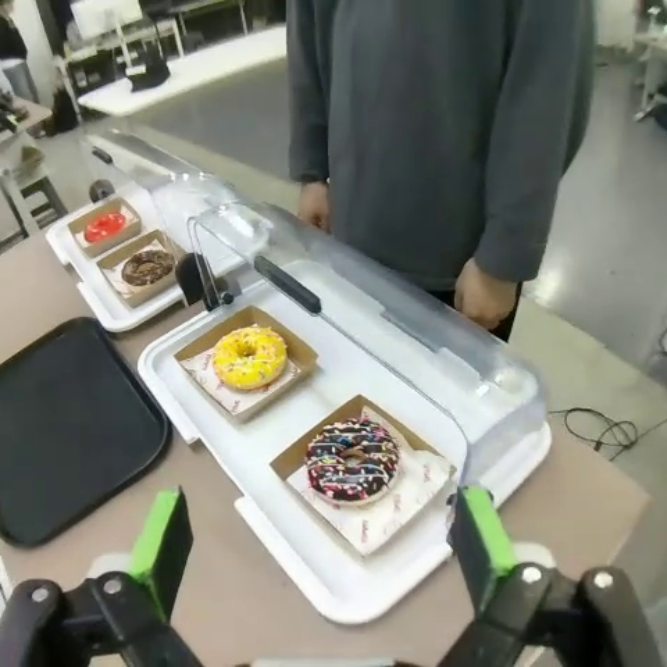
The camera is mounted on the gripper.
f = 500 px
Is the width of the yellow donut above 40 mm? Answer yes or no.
Yes
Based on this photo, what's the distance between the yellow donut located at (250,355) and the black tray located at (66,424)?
Approx. 271 mm
